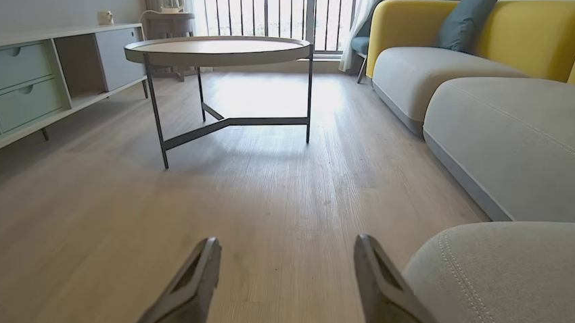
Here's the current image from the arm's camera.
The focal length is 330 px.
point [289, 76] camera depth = 125 inches
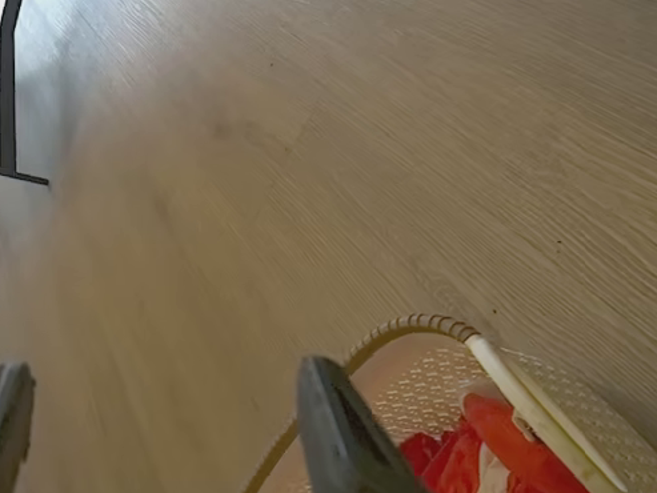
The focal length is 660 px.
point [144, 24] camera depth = 46 inches
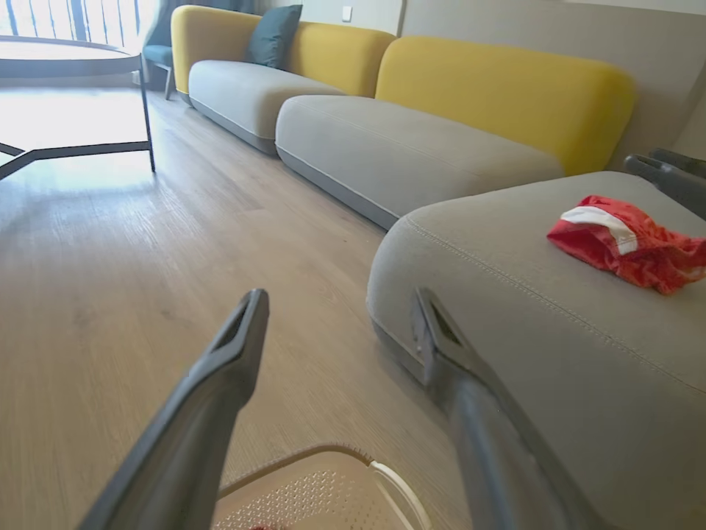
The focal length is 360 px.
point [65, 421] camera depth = 23 inches
